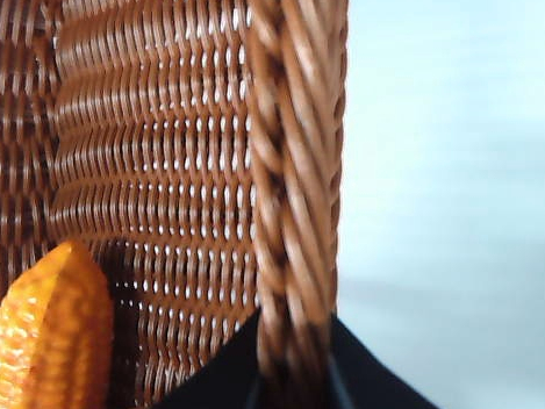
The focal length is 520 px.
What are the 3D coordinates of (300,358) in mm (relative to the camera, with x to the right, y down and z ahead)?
(5, 28, 93)

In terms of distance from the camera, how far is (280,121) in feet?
0.311

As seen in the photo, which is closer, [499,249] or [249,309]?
[249,309]

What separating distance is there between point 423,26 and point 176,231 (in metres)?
0.201

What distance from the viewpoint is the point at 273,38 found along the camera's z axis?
92mm

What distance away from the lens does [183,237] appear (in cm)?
19.1

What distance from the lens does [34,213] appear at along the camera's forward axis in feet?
0.793

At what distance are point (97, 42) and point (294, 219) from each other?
6.55 inches

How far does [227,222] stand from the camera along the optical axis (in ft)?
0.589

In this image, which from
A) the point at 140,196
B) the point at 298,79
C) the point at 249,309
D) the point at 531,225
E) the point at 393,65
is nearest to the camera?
the point at 298,79

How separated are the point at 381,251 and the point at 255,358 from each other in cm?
18.3

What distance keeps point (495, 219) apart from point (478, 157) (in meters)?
0.034

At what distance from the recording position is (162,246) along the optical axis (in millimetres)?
197

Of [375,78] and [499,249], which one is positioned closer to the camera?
[499,249]

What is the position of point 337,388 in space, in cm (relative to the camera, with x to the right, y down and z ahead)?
(1.2, 3.3, 9.2)

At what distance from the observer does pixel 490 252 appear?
0.813 feet

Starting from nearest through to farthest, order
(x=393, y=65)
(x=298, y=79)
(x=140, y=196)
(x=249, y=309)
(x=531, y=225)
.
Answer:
(x=298, y=79), (x=249, y=309), (x=140, y=196), (x=531, y=225), (x=393, y=65)

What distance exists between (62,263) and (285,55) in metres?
0.141

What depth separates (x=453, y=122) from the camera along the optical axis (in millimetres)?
277

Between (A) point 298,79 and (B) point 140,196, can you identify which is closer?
(A) point 298,79

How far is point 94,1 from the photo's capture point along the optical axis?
0.734ft

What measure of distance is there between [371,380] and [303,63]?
58 millimetres

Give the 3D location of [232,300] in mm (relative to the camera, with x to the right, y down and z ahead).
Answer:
(-13, 32, 176)
